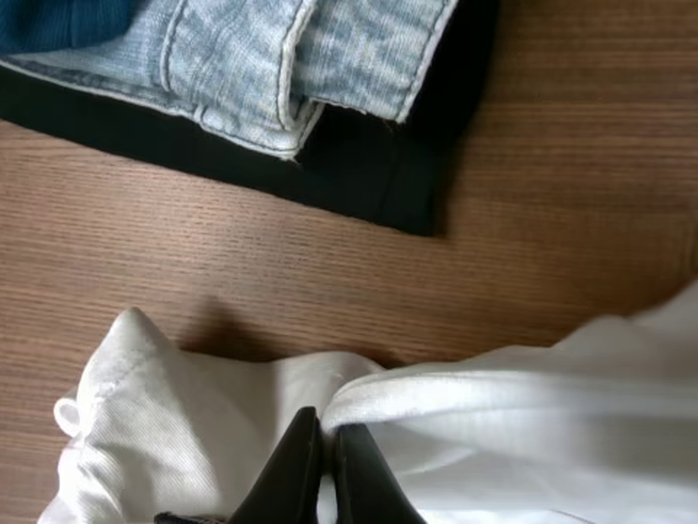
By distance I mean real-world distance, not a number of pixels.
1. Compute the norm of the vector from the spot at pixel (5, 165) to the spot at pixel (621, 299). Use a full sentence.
A straight line from the spot at pixel (5, 165) to the spot at pixel (621, 299) would be 11.0 inches long.
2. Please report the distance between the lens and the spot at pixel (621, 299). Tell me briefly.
The depth of the spot at pixel (621, 299) is 7.7 inches.
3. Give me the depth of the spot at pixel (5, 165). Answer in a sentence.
The camera's distance to the spot at pixel (5, 165) comes out to 8.3 inches.
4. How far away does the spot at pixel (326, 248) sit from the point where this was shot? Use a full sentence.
The camera is separated from the spot at pixel (326, 248) by 8.0 inches.
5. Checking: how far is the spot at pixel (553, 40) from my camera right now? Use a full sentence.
In this image, the depth of the spot at pixel (553, 40) is roughly 7.6 inches.
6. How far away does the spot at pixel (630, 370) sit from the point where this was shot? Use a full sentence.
The estimated depth of the spot at pixel (630, 370) from the camera is 7.1 inches.
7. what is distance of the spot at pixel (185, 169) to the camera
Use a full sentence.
The spot at pixel (185, 169) appears at a camera distance of 7.8 inches.
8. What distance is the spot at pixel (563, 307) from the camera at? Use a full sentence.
Measured from the camera, the spot at pixel (563, 307) is 7.8 inches away.
